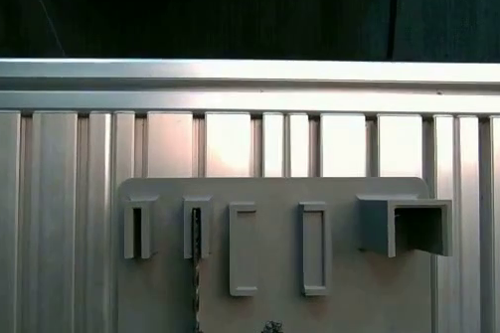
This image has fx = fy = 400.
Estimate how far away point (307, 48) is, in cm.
111.4
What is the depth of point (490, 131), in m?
0.273
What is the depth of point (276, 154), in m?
0.270
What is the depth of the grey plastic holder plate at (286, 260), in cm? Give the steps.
Real size ~ 21.0 cm
Edge pixels: (117, 296), (430, 296)
Apparent size = 430 - 117 = 313 px
Depth = focal length * real size / apparent size = 400 * 21.0 / 313 = 26.8 cm
